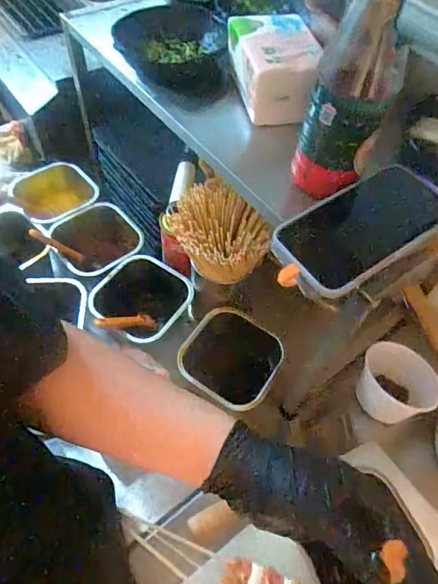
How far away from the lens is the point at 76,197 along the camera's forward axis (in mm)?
816

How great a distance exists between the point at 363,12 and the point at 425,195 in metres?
0.189

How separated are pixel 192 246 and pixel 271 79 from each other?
215 millimetres

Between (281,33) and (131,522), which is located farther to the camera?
(131,522)

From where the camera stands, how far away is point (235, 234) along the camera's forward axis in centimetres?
56.4

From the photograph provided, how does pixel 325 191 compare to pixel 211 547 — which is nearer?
pixel 325 191

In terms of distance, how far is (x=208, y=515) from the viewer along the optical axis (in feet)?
1.952

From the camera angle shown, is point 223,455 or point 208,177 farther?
point 208,177

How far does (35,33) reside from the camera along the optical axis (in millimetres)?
841

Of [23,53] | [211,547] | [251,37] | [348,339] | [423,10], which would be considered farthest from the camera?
[23,53]

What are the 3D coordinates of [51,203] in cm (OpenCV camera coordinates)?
(-32.1, -17.2, 83.7)

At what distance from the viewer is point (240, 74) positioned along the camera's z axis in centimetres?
46.9

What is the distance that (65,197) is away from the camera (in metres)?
0.821

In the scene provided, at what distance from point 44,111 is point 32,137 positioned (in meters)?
0.075

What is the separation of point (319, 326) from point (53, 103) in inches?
24.21

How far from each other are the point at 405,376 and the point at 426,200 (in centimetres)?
33.3

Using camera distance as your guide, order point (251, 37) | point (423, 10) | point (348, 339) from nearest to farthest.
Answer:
point (423, 10)
point (251, 37)
point (348, 339)

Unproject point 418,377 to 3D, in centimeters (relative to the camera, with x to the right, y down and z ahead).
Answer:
(30.2, 12.7, 67.7)

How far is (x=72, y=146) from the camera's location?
83.2cm

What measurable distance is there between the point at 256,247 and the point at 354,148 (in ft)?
0.629

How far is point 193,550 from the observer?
1.881 feet

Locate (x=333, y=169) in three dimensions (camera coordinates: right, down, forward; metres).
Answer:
(0.111, -0.119, 0.419)

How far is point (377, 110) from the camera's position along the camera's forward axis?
0.360 m
